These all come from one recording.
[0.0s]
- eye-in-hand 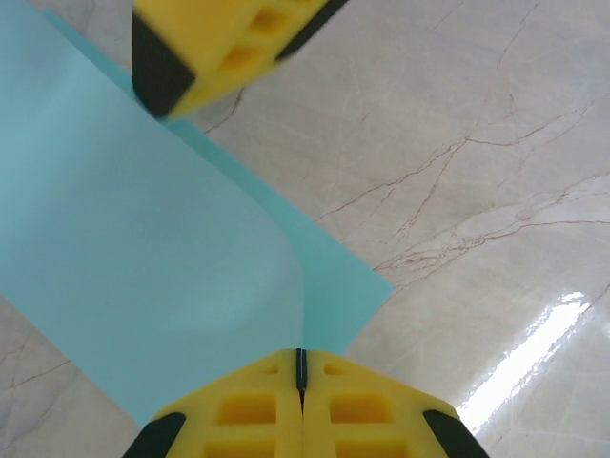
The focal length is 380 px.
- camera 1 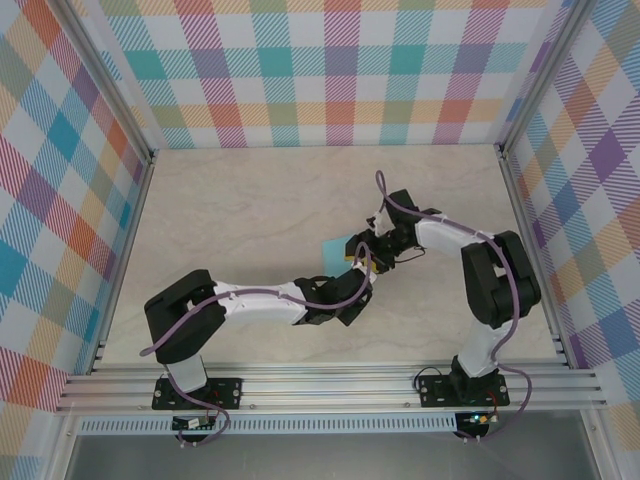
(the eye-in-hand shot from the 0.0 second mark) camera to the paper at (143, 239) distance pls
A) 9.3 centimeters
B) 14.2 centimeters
B
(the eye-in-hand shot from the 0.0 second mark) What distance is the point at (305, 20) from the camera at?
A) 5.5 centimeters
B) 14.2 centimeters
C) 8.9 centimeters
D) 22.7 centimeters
C
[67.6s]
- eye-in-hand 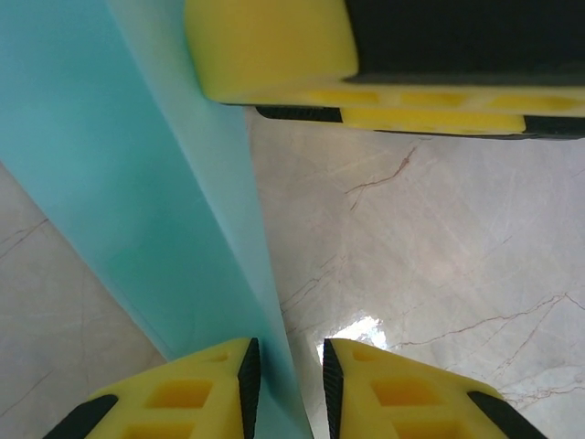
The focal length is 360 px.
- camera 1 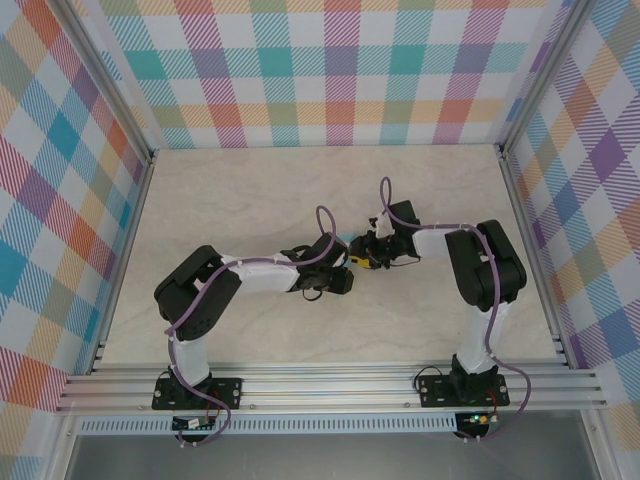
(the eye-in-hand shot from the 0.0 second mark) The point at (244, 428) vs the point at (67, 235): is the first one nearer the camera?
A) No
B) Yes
B
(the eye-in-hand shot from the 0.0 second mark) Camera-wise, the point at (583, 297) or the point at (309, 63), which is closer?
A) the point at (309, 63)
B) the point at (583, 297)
B
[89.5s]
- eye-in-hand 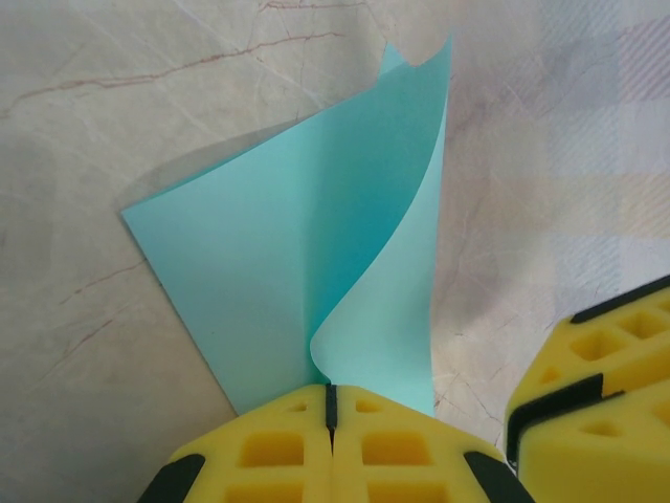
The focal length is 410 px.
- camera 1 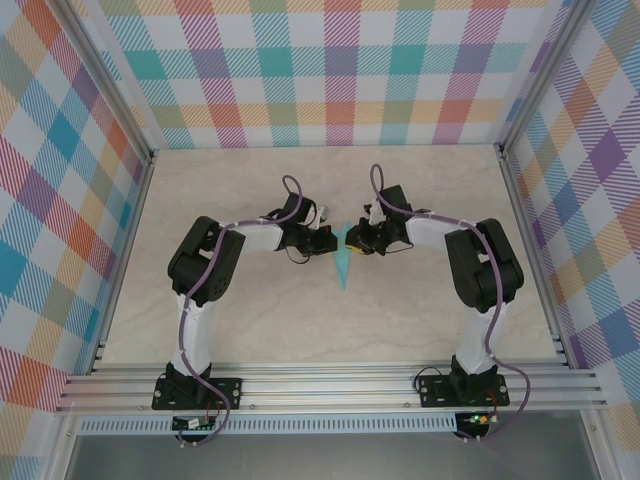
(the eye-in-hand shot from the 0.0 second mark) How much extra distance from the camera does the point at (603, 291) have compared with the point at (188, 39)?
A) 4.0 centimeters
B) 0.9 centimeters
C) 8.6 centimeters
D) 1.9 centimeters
A
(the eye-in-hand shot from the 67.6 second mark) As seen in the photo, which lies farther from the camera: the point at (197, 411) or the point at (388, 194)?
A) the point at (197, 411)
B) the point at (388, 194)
B
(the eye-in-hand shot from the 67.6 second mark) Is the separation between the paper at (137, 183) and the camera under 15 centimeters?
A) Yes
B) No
A
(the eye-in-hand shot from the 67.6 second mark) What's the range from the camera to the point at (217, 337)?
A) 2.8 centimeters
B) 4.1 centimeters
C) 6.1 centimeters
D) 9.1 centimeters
D
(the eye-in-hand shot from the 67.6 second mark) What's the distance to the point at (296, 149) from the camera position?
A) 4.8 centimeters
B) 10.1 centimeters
B
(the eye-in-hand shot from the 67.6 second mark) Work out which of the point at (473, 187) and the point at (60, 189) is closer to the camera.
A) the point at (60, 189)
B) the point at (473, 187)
A
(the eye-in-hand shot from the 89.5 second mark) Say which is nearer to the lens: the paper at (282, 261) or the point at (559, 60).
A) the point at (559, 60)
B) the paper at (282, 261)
B
